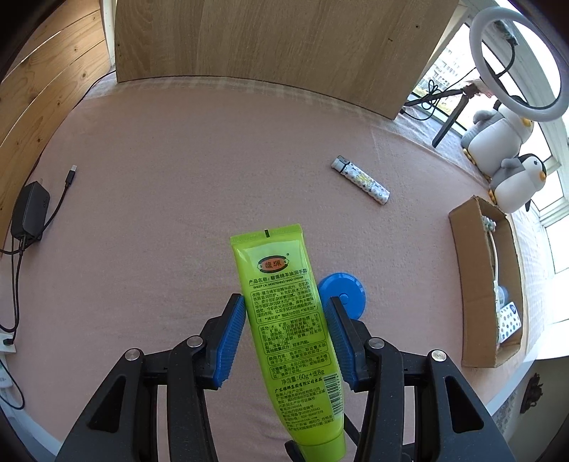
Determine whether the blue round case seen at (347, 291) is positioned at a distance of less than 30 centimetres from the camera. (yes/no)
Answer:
Yes.
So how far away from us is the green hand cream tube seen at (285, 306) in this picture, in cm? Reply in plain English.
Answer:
The distance between the lens and the green hand cream tube seen at (285, 306) is 11.2 centimetres.
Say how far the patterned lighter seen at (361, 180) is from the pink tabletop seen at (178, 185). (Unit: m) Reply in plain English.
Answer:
A straight line from the patterned lighter seen at (361, 180) to the pink tabletop seen at (178, 185) would be 0.208 metres long.
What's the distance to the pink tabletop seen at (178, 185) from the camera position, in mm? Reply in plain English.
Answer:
The estimated depth of the pink tabletop seen at (178, 185) from the camera is 201 millimetres.
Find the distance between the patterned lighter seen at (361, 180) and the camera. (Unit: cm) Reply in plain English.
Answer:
In this image, the depth of the patterned lighter seen at (361, 180) is roughly 24.7 centimetres.
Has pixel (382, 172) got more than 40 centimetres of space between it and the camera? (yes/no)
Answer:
No.
